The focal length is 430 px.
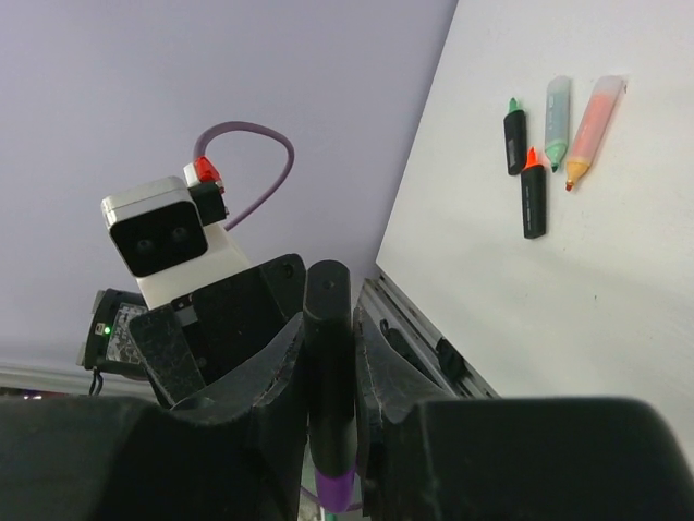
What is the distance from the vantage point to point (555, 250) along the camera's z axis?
15.78 inches

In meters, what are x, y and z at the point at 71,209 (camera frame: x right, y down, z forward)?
(-0.454, -0.084, 0.705)

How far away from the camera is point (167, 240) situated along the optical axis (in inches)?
8.83

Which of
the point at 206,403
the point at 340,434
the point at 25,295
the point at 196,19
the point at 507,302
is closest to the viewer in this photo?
the point at 206,403

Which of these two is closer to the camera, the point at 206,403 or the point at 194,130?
the point at 206,403

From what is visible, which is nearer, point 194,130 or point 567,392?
point 567,392

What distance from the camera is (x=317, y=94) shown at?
0.742 m

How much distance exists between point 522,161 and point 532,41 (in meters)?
0.159

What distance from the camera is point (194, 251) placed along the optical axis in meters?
0.237

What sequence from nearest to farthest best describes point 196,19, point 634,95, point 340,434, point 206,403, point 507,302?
point 206,403 → point 340,434 → point 634,95 → point 507,302 → point 196,19

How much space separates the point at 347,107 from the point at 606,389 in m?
0.605

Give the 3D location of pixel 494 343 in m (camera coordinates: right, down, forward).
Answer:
(0.156, 0.089, 0.456)

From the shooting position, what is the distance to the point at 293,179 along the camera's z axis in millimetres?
776

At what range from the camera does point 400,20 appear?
73.7 cm

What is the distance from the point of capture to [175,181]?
0.228 metres

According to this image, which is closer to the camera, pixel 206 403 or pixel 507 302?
pixel 206 403

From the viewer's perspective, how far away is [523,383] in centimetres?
40.3

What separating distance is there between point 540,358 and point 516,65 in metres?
0.355

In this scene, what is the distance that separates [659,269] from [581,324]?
7.6 centimetres

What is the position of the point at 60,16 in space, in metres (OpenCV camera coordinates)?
(-0.418, -0.355, 0.626)

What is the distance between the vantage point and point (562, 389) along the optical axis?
359mm

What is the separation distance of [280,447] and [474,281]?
475 millimetres

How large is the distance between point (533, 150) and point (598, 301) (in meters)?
0.180
